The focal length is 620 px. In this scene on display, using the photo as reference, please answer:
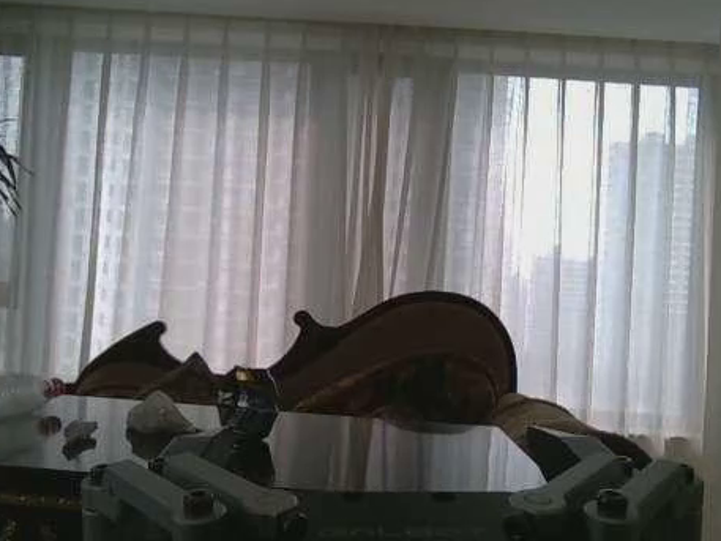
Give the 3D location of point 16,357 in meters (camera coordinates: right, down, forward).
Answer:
(-1.657, 0.418, 2.916)

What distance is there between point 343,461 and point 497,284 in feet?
7.506

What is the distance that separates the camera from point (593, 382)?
2874 millimetres

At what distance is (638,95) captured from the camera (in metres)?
2.993

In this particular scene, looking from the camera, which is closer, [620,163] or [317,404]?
[317,404]

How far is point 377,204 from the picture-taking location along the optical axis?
9.627 feet

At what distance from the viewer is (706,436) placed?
2.383 m

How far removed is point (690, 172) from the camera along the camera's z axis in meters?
2.972

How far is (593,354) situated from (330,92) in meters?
1.760

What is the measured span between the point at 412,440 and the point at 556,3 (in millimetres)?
2183

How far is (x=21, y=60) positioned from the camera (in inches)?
118.24

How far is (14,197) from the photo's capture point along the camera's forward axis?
2913 mm

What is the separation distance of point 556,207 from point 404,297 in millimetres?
1075

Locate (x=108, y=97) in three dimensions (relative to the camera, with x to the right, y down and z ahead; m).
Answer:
(-1.219, -0.838, 2.981)

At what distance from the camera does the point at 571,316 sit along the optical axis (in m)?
2.905

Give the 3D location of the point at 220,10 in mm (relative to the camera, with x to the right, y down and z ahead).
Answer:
(-640, -1186, 2836)

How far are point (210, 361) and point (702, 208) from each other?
2.426m

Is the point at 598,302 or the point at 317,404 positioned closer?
the point at 317,404

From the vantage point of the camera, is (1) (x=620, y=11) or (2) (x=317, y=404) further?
(1) (x=620, y=11)

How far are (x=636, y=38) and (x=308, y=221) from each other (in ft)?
5.590

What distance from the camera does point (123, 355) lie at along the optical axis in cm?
229.5
